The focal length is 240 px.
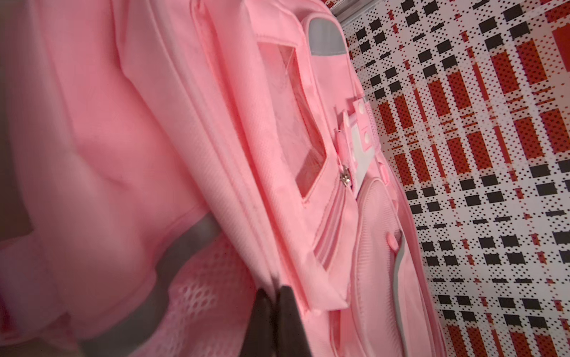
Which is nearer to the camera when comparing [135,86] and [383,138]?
[135,86]

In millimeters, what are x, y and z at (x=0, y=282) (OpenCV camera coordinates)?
(-99, 34, 80)

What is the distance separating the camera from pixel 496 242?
0.499 meters

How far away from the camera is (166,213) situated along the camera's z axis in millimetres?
86

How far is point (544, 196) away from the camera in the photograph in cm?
45.1

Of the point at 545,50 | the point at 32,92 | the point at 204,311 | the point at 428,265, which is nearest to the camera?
the point at 32,92

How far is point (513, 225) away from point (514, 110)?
198mm

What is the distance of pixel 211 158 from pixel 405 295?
0.237 metres

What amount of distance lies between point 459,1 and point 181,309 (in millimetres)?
632

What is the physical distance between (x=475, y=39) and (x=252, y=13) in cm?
53.2

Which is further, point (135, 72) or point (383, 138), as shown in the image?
point (383, 138)

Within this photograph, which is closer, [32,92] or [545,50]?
[32,92]

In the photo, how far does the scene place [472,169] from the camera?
0.498 m

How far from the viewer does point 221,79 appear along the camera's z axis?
0.097 metres

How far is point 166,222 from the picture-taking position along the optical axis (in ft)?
0.281

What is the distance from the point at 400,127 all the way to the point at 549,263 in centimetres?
33.5

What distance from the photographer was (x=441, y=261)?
1.831ft

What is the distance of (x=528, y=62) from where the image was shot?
42.8 centimetres

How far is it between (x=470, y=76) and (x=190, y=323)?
0.593 meters

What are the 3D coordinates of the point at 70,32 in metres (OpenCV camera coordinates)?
(-0.069, -0.044, 0.070)

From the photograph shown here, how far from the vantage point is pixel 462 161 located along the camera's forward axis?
0.503m

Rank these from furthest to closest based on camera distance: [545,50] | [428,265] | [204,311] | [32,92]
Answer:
[428,265] > [545,50] > [204,311] > [32,92]

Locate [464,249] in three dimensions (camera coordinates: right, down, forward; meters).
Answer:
(0.368, 0.135, 0.531)
